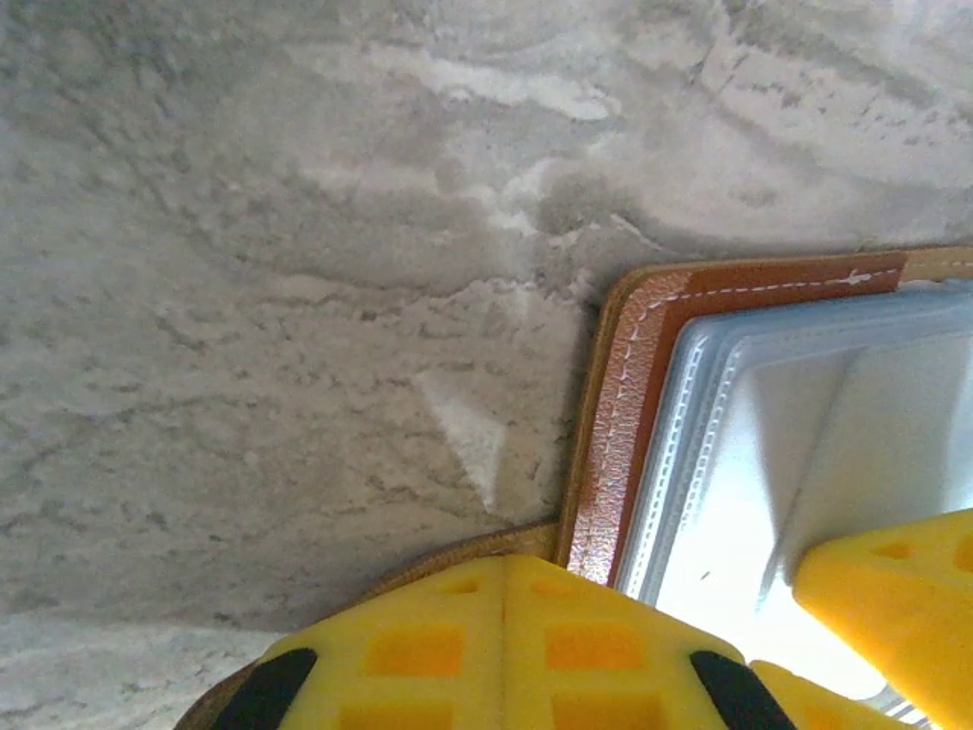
side offset from the jaws to the open brown leather card holder located at column 608, row 426: Right: 14 mm.
fingers-to-open brown leather card holder located at column 608, row 426 vertical offset, gripper frame: Up: 29 mm.
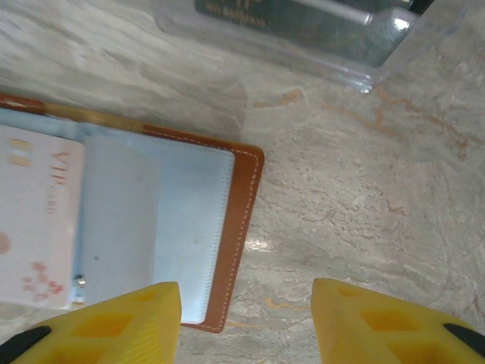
side offset from the jaws to the pale credit card located at column 34, row 220: Left: 98 mm.
fingers-to-dark card located at column 250, row 15 vertical offset, gripper frame: Up: 83 mm.
